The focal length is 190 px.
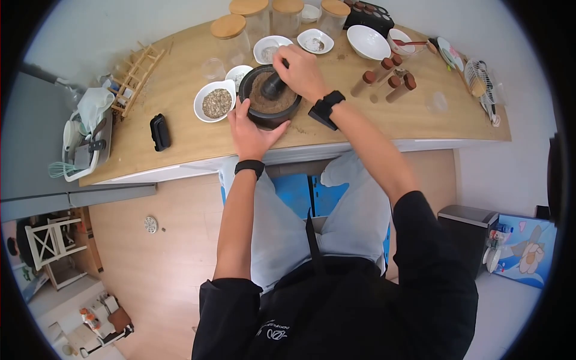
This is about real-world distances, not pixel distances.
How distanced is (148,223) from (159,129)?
1.18 m

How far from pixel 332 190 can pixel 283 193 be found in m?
0.28

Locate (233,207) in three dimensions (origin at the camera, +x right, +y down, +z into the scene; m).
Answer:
(-0.082, 0.048, 0.311)

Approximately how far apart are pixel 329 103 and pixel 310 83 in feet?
0.16

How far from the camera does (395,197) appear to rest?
0.27 metres

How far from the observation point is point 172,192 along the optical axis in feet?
3.93

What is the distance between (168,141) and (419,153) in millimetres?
1471

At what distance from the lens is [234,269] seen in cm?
25.2

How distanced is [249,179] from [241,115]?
0.13 meters

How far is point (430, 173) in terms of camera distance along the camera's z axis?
1.18 m

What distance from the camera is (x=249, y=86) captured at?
1.236ft

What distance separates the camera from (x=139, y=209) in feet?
3.96

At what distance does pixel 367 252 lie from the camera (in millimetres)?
465

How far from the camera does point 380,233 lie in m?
0.48

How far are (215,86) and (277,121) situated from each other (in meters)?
0.20

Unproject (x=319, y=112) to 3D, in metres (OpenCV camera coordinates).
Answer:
(0.076, -0.133, 0.342)

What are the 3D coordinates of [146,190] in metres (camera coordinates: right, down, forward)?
(-1.060, 0.085, 1.178)

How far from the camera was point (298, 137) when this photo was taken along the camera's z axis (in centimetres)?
46.0
